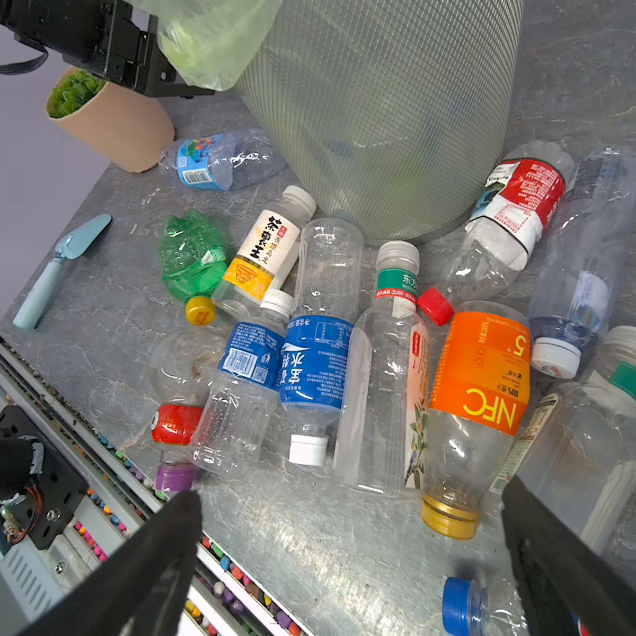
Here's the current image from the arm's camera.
Suppose the image is a map with north at the top. Is the yellow-white-label bottle at <262, 253> north of the orange-label bottle at <482, 379>?
Answer: yes
For a vector drawn from the yellow-white-label bottle at <262, 253> to the orange-label bottle at <482, 379> in image coordinates, does its horizontal component point left or right?
Answer: right
If you push the orange-label bottle at <482, 379> sideways from its right side, as seen from the camera, does it move away from the gripper or toward the gripper?
Answer: toward the gripper
If this image were spun half a turn, would the gripper appear left of the yellow-white-label bottle at <262, 253>?
Answer: yes
